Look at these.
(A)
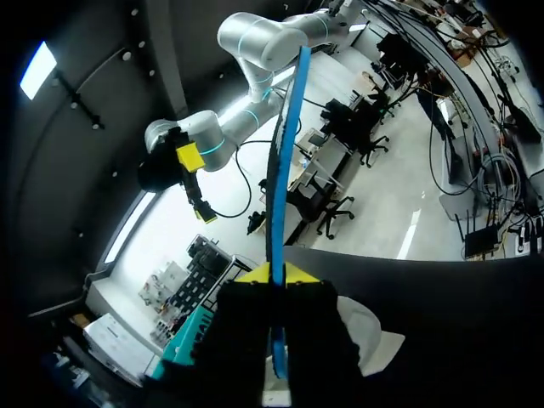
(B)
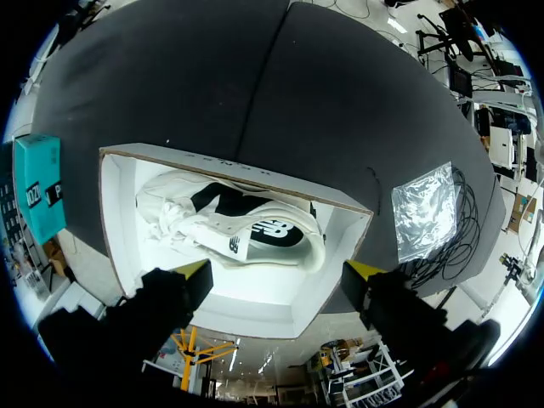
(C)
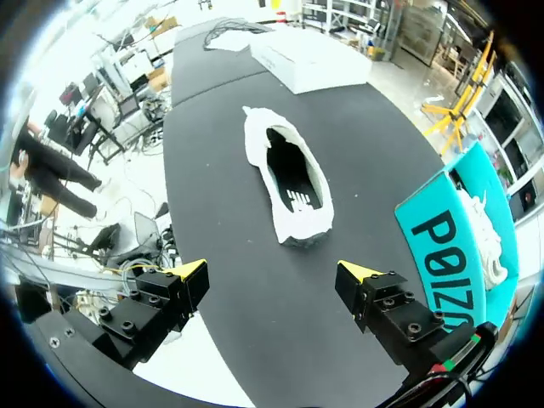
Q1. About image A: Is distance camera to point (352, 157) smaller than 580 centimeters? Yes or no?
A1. Yes

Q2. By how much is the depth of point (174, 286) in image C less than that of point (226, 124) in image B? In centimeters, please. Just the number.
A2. 18

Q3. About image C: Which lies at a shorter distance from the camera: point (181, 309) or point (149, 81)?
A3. point (181, 309)

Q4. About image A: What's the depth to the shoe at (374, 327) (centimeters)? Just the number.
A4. 12

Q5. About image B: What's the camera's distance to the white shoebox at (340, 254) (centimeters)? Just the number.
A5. 25

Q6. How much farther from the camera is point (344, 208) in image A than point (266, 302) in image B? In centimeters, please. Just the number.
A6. 199

